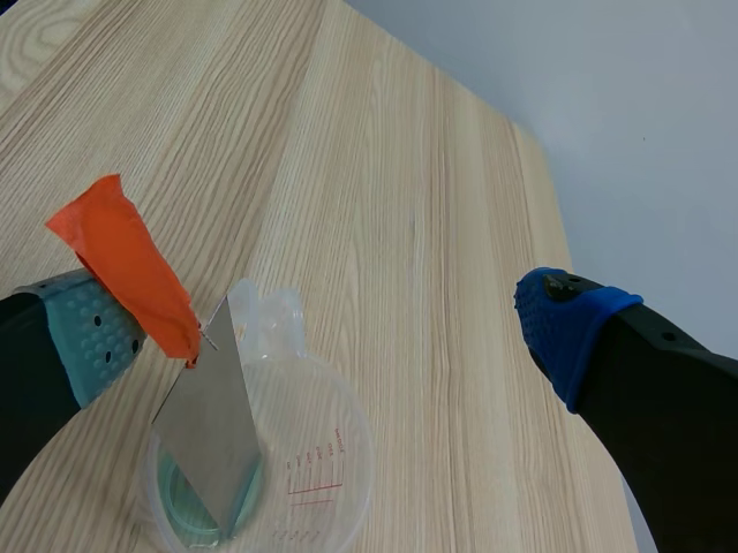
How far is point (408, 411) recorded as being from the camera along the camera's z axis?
32.8 centimetres

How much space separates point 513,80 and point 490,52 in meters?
0.05

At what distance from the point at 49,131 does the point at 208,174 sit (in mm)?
97

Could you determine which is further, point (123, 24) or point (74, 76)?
point (123, 24)

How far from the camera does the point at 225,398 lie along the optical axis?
162 mm

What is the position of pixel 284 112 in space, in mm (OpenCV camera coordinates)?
(-83, -147, 408)

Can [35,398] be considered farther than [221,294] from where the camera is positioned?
No

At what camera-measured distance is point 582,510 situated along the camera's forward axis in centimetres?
38.0

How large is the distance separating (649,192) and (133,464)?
2.310 ft

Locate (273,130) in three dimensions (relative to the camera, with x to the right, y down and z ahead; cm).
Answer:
(-8.8, -12.4, 38.8)

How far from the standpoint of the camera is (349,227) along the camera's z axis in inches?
15.15

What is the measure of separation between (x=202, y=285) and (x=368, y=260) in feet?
0.46

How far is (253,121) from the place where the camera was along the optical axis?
0.38m

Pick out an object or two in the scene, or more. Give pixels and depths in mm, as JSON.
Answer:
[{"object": "metal strip", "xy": [213, 433], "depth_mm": 161}]

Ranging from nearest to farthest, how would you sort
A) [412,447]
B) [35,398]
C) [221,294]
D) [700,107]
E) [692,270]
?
[35,398] → [221,294] → [412,447] → [700,107] → [692,270]

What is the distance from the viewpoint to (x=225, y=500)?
19.8 centimetres

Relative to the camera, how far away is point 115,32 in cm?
34.2

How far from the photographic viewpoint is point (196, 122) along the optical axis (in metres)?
0.35
